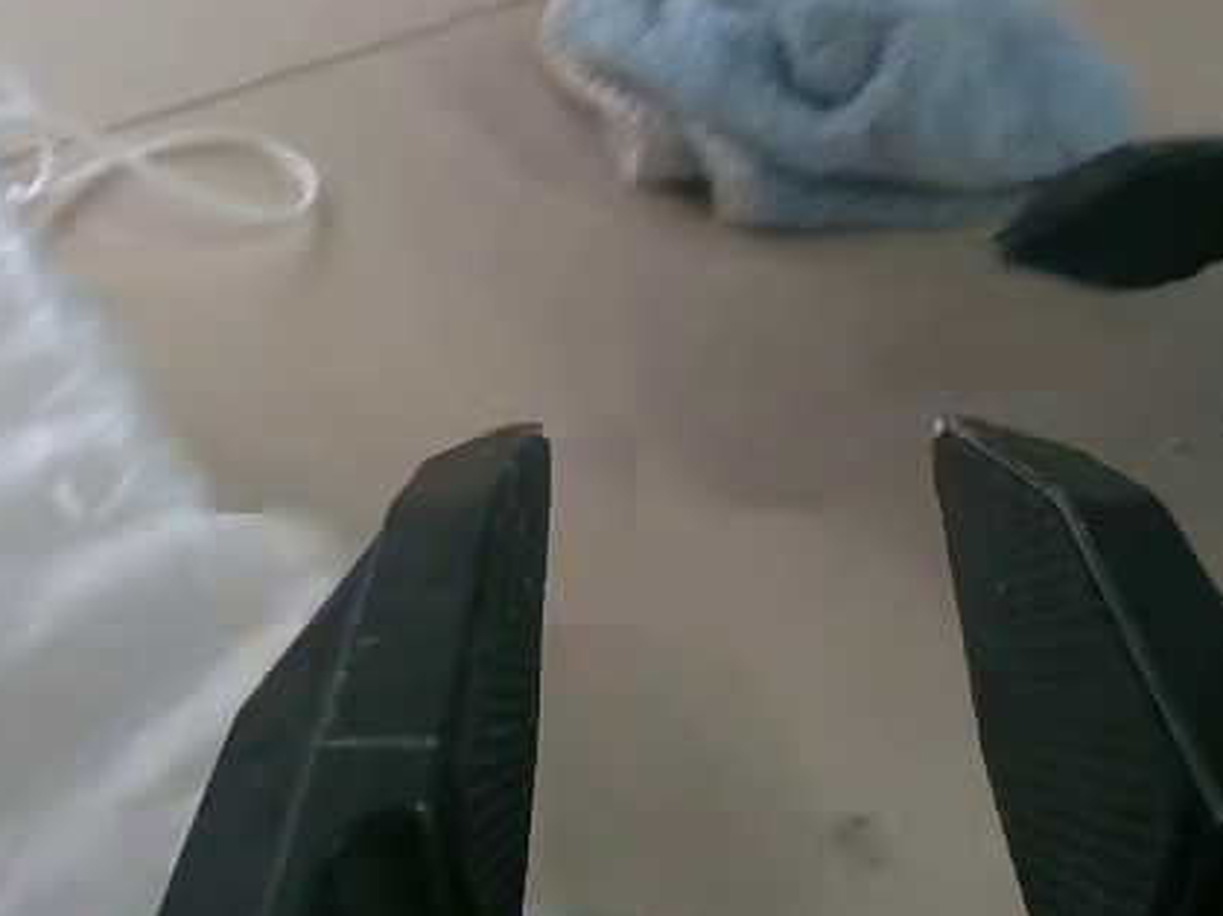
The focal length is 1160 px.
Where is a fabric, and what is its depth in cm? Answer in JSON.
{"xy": [833, 62], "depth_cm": 26.1}
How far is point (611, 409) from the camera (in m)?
0.216
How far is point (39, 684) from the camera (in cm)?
14.7
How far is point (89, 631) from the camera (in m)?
0.154
